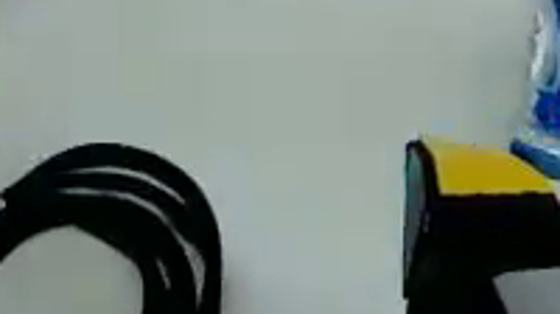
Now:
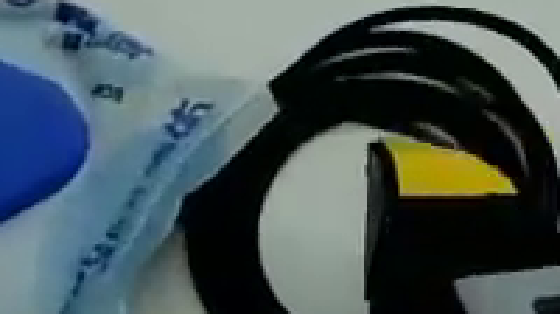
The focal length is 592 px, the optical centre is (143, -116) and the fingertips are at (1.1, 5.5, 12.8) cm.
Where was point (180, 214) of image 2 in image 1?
out of view
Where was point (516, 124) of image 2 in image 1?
[205, 257]
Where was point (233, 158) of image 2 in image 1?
out of view
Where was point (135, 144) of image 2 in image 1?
out of view
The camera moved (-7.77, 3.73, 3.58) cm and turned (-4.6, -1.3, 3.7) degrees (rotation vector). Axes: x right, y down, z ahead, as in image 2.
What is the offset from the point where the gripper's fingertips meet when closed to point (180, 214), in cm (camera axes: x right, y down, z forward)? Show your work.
Match in image 1: out of view, so can't triangulate
Depth by eye ≈ 15.3 cm
Right of the camera ≈ 1.1 cm
Down from the camera ≈ 9.6 cm
Offset = (right, down, depth) - fingertips = (1.1, 9.6, 15.3) - (1.1, 5.5, 12.8) = (0.0, 4.1, 2.5) cm
Between the fingers? no
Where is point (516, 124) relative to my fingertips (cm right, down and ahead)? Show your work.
Match in image 1: (205, 257)
Lens distortion: too large to triangulate
Depth by eye ≈ 13.4 cm
Right of the camera ≈ 10.6 cm
Down from the camera ≈ 6.8 cm
Offset = (right, down, depth) - fingertips = (10.6, 6.8, 13.4) - (1.1, 5.5, 12.8) = (9.5, 1.3, 0.6) cm
Between the fingers? no
